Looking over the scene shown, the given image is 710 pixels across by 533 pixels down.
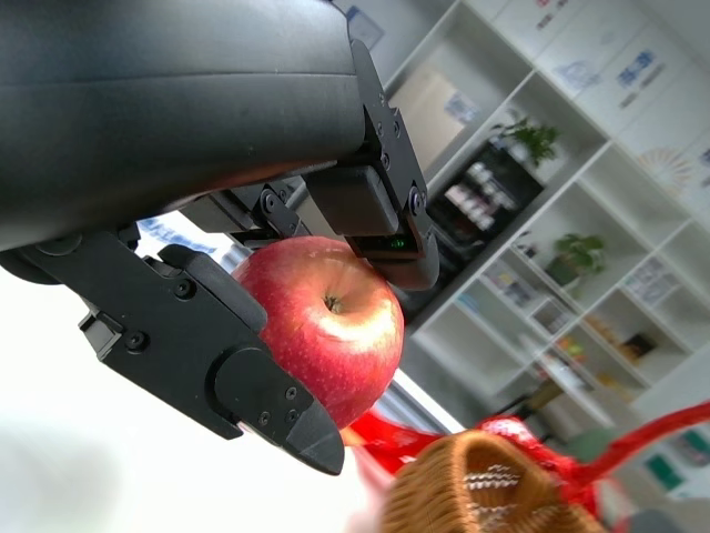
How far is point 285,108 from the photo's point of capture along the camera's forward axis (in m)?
0.075

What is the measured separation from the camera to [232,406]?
9.6cm

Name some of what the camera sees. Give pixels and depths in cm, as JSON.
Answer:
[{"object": "apple", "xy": [331, 327], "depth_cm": 13.9}]

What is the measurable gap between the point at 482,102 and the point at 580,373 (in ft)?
7.690

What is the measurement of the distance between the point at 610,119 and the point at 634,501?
2.470 metres

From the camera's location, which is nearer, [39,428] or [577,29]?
[39,428]

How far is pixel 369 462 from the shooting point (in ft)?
1.049

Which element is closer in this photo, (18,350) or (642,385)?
(18,350)

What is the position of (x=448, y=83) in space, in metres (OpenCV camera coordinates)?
(0.652, -1.362, 3.260)

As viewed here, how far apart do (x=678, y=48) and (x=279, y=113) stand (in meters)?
3.884

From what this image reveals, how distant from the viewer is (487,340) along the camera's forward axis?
12.245 ft

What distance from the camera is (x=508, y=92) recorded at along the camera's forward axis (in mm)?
3355

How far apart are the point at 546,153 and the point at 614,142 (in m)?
0.471

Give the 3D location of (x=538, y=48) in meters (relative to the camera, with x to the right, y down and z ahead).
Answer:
(1.243, -1.531, 3.053)

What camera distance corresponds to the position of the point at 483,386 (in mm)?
3777

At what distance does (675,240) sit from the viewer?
10.864ft

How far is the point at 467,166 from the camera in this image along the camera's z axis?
11.434ft
